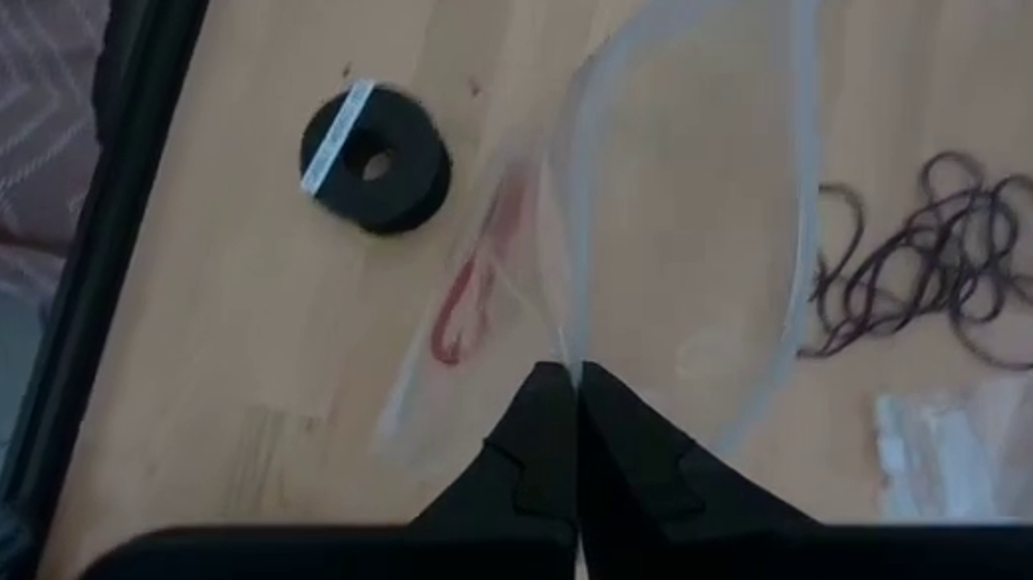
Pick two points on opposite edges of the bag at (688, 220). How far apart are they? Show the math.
Physical span ≈ 16.1 cm
Opposite edges: (511, 140), (809, 276)
Span in pixels = sqrt((809 - 511)^2 + (276 - 140)^2) = 328 px
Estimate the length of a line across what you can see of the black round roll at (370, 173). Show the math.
Physical span ≈ 6.4 cm
Opposite edges: (347, 217), (410, 98)
Span in pixels = sqrt((410 - 347)^2 + (217 - 98)^2) = 135 px
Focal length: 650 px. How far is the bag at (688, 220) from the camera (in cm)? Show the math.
Depth = focal length * physical span / span in pixels = 650 * 16.1 / 328 = 31.9 cm
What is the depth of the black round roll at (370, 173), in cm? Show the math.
Depth = focal length * physical span / span in pixels = 650 * 6.4 / 135 = 30.8 cm
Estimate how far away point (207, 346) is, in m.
0.329
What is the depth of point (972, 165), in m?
0.310
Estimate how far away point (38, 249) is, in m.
0.967
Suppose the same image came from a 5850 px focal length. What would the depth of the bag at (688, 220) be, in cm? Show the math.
Depth = focal length * physical span / span in pixels = 5850 * 16.1 / 328 = 287.1 cm
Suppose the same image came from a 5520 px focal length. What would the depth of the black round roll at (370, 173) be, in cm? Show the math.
Depth = focal length * physical span / span in pixels = 5520 * 6.4 / 135 = 261.7 cm
